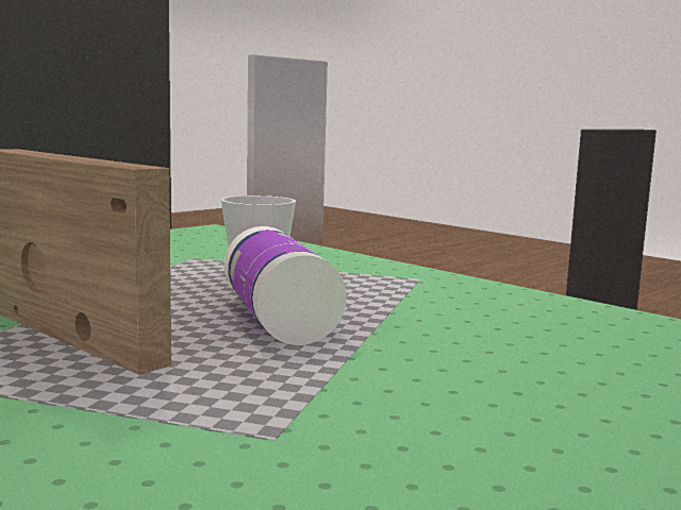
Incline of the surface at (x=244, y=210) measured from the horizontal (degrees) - 82 deg
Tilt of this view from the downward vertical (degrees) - 79 deg
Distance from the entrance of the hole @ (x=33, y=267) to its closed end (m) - 0.005 m
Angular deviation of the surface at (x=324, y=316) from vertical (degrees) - 0 deg
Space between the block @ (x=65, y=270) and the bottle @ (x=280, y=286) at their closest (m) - 0.069 m
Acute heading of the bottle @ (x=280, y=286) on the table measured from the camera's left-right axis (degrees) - 72 deg
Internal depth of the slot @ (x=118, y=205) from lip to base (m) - 0.010 m
